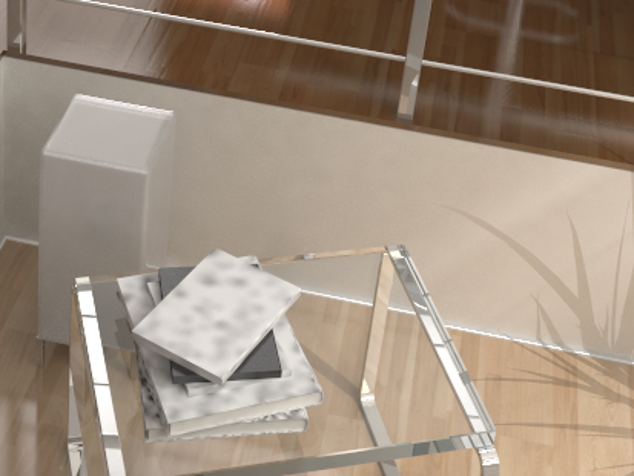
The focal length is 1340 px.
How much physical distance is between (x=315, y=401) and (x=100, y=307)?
0.37m

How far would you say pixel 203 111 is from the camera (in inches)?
100

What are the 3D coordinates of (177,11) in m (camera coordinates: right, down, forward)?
(-0.28, -0.45, 2.71)

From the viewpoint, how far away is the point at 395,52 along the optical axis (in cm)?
268

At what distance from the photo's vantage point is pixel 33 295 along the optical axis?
8.87 ft

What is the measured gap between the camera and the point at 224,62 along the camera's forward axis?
2.58m

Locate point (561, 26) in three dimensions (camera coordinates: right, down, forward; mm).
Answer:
(515, -437, 2824)

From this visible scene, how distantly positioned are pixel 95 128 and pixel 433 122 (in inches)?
24.5

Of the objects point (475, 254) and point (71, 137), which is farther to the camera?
point (475, 254)

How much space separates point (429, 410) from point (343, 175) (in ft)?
2.17

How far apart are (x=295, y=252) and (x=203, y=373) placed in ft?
2.71

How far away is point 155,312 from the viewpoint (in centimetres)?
199

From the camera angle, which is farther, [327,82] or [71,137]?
[327,82]

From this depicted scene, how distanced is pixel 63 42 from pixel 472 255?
2.90 ft

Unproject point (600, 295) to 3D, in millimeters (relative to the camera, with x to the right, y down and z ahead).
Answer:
(538, 102, 2665)

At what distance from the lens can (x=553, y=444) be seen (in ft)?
8.43

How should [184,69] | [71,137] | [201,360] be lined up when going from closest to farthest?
[201,360], [71,137], [184,69]

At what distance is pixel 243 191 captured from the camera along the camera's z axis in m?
2.65

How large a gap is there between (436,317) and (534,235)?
1.59 ft

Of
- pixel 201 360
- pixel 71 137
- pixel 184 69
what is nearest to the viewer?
pixel 201 360

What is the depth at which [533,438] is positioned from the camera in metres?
2.58

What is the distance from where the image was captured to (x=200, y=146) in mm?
2602

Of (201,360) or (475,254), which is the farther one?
(475,254)
